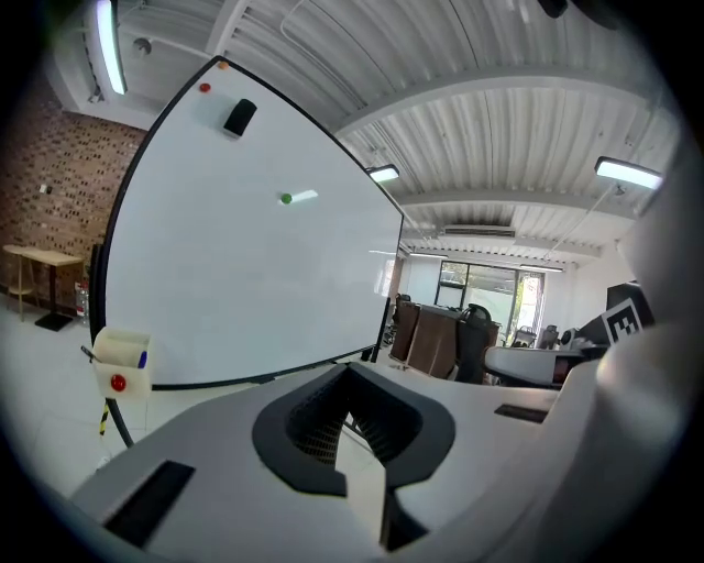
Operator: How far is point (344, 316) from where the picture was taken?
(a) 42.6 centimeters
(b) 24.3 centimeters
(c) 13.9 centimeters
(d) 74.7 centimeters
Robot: d
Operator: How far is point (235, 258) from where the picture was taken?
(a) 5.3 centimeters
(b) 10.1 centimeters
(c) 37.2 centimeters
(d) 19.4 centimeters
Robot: c
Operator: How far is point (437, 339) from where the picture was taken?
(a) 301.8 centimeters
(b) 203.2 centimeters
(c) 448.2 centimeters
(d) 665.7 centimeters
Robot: b
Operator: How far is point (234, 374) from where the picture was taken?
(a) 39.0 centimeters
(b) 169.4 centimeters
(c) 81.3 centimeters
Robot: a
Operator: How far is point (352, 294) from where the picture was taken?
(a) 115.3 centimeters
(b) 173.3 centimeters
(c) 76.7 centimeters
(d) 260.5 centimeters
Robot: c
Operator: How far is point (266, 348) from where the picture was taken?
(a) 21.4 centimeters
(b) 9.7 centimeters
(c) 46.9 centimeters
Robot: c
